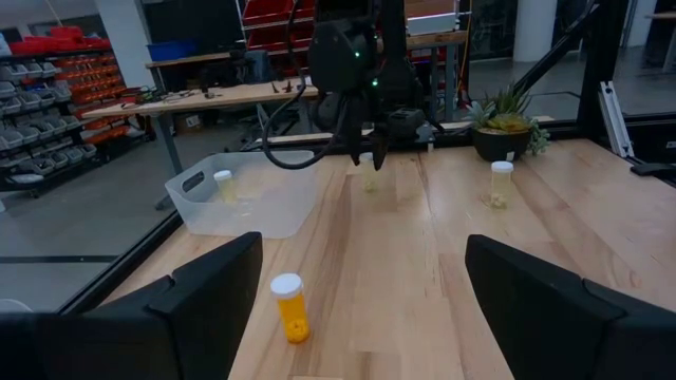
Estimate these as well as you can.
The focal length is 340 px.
- How far forward must the end effector still travel before its fingertips draw level with the bottle seen at 287,283? (Unit: mm)
- 147 mm
- Calculate the end-effector-frame translation, excluding approach, that aligns the gripper with the bottle seen at 287,283. (Unit: mm)
- 55 mm to the left, then 113 mm down
